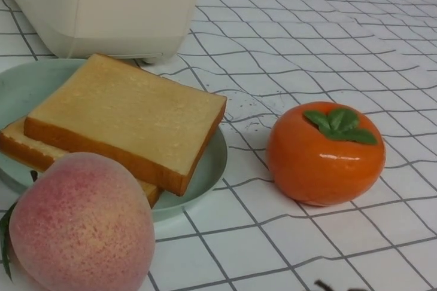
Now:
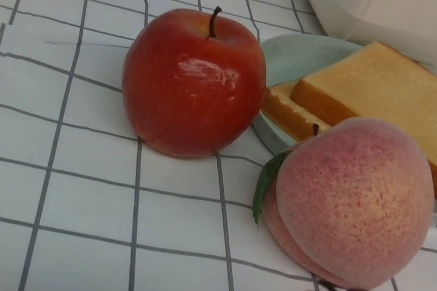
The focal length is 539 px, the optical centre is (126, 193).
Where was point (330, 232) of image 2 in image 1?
[66, 274]
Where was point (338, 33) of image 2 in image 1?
[61, 52]
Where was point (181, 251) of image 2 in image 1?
out of view
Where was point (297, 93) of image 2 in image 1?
[29, 129]
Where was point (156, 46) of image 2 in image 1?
out of view
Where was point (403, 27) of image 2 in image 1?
[114, 34]
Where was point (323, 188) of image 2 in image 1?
[45, 238]
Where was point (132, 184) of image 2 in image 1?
out of view
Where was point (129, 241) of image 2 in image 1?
out of view
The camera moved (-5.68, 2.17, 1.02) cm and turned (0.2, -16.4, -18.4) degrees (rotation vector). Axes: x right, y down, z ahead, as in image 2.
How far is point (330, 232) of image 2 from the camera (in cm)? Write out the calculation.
Match in image 1: (66, 274)
Lens distortion: small
Without the rotation = (66, 274) rotated by (-0.2, 16.4, 18.4) degrees = (196, 278)
Disparity in x = 196 − 330 = -134 px
Pixels from centre = 196 − 126 = 70 px
Depth = (focal length × move right − pixels from centre × move ahead) / disparity = (539 × (-5.68) − 70 × 1.02) / (-134) = (-3061.52 − 71.4) / (-134) = -3132.92 / (-134) = 23.4 cm
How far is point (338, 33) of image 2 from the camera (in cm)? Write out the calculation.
Match in image 1: (61, 52)
Lens distortion: small
Without the rotation = (61, 52) rotated by (-0.2, 16.4, 18.4) degrees = (263, 63)
Disparity in x = 263 − 338 = -75 px
Pixels from centre = 263 − 126 = 137 px
Depth = (focal length × move right − pixels from centre × move ahead) / disparity = (539 × (-5.68) − 137 × 1.02) / (-75) = (-3061.52 − 139.74) / (-75) = -3201.26 / (-75) = 42.7 cm
